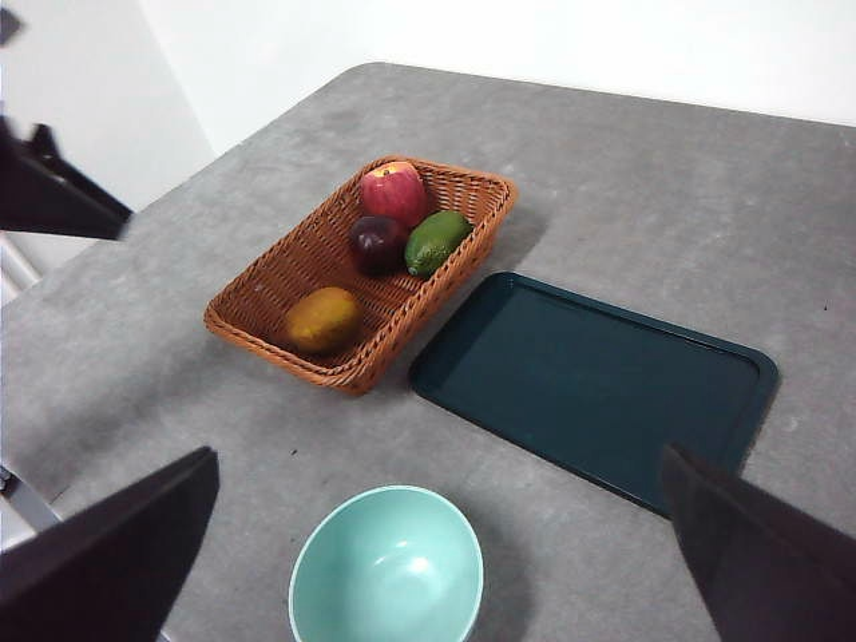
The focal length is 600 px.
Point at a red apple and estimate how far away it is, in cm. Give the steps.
Location: (391, 187)
Opposite edges: (381, 166), (405, 225)
Span in pixels = √((405 - 381)² + (225 - 166)²) = 64 px
Actual span ≈ 6.8 cm
Distance from the camera = focal length × actual span / span in pixels = 600 × 6.8 / 64 = 63.8 cm
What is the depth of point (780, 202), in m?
0.604
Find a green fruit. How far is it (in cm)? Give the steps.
Location: (442, 233)
Opposite edges: (408, 266), (460, 214)
Span in pixels = √((460 - 408)² + (266 - 214)²) = 74 px
Actual span ≈ 7.2 cm
Distance from the camera = focal length × actual span / span in pixels = 600 × 7.2 / 74 = 58.4 cm
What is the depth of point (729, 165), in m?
0.659
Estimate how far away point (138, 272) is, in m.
0.733
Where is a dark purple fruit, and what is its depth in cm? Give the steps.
Location: (379, 237)
Opposite edges: (379, 217), (379, 274)
Span in pixels = 274 - 217 = 57 px
Actual span ≈ 5.7 cm
Distance from the camera = focal length × actual span / span in pixels = 600 × 5.7 / 57 = 60.0 cm
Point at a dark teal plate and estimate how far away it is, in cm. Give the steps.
Location: (586, 381)
Opposite edges: (456, 312), (746, 450)
Span in pixels = √((746 - 456)² + (450 - 312)²) = 321 px
Actual span ≈ 26.7 cm
Distance from the camera = focal length × actual span / span in pixels = 600 × 26.7 / 321 = 49.9 cm
